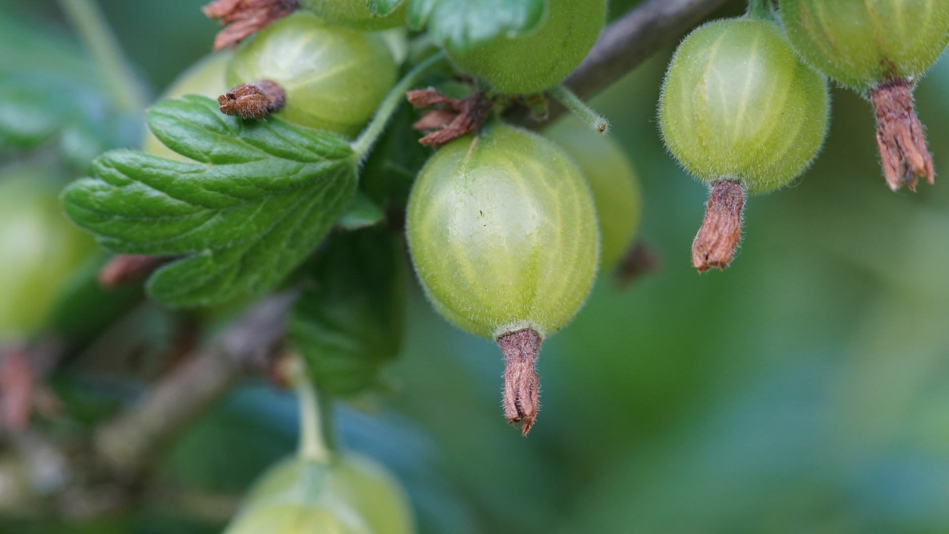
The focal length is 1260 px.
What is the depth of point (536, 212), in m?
0.10
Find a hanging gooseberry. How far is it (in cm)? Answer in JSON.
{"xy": [506, 245], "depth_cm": 9.7}
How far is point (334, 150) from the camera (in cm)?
10.3
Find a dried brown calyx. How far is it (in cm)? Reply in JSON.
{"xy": [901, 135], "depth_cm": 9.1}
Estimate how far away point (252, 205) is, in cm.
10.5
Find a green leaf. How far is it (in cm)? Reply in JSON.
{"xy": [216, 201], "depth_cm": 10.3}
